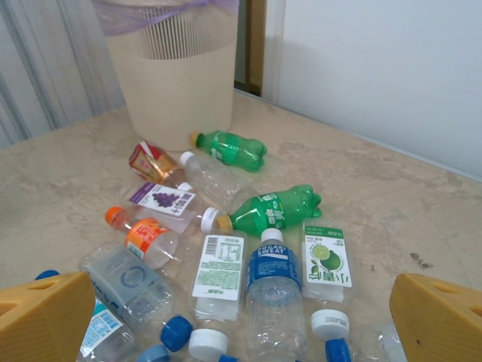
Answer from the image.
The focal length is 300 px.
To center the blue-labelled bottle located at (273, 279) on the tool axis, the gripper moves 3.5 cm to the right and 17.6 cm down.
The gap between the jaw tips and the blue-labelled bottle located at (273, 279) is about 25.2 cm.
